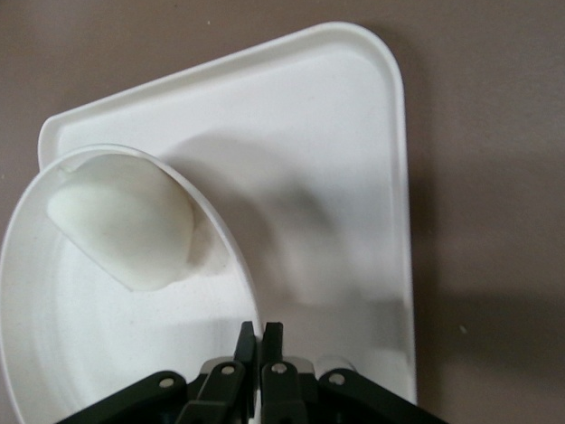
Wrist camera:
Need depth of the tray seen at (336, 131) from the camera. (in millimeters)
163mm
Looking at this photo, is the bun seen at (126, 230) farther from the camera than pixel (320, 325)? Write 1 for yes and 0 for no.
0
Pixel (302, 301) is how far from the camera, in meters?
0.185m
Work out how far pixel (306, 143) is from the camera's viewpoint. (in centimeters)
17.3cm
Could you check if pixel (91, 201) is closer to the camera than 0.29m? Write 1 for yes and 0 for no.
1
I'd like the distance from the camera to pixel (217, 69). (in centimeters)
19.4cm
